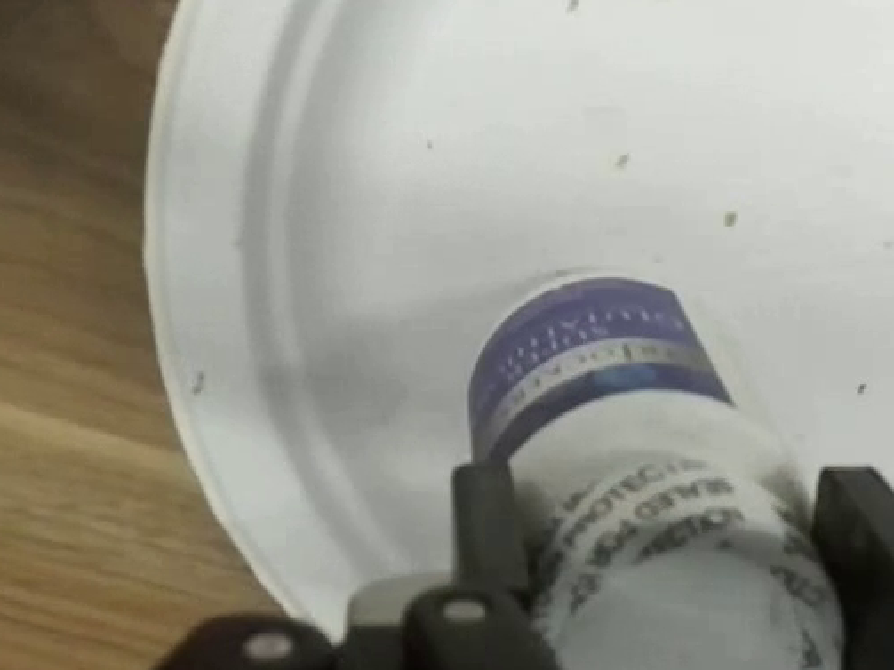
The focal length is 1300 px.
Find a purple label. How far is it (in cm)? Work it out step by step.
Pixel: (598, 338)
Opposite edges: (469, 389), (694, 329)
Size in pixels = √((694 − 469)² + (389 − 329)²) = 233 px
True size ≈ 3.6 cm
Depth = focal length × true size ÷ size in pixels = 1300 × 3.6 ÷ 233 = 20.1 cm
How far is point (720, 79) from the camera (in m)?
0.212
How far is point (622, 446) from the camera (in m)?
0.166
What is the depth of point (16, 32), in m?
0.214
